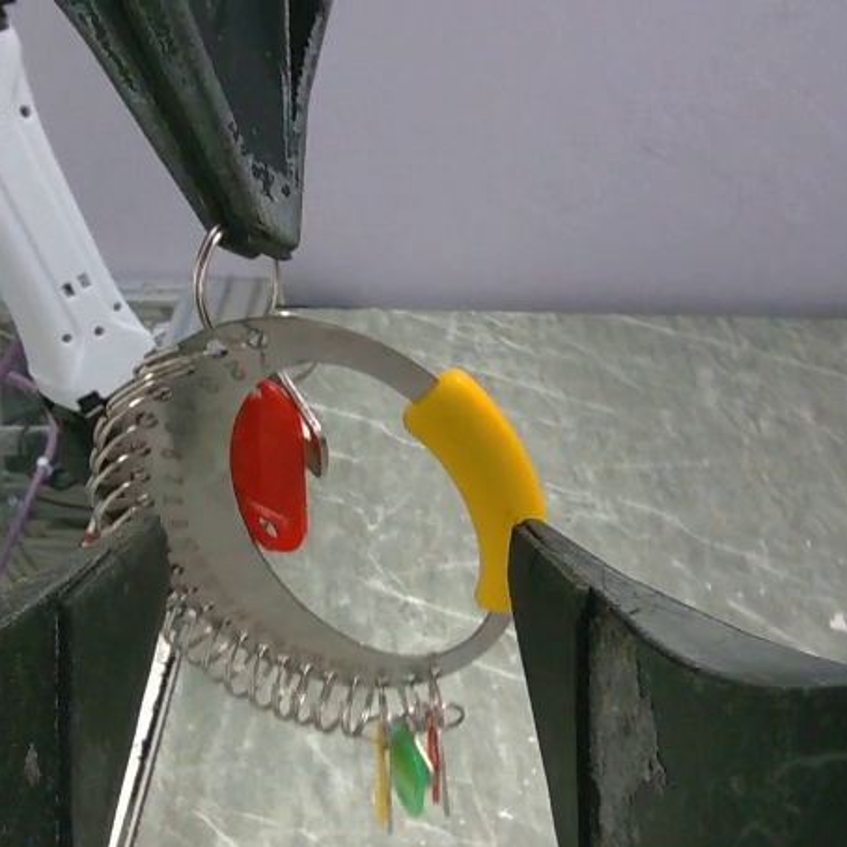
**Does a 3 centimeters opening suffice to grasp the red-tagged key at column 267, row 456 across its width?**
yes

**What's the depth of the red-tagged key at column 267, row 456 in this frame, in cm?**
15.4

